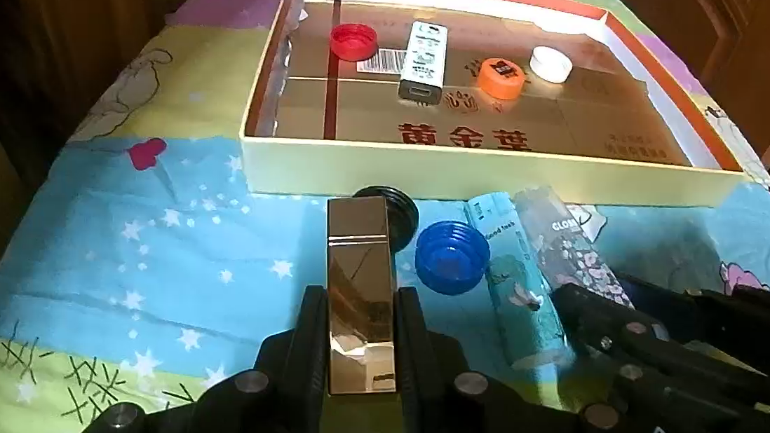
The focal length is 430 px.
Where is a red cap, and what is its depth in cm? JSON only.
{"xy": [350, 41], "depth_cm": 26.6}
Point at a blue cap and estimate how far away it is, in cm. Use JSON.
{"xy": [451, 253], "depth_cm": 17.0}
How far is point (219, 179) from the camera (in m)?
0.197
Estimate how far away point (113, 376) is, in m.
0.127
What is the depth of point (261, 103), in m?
0.209
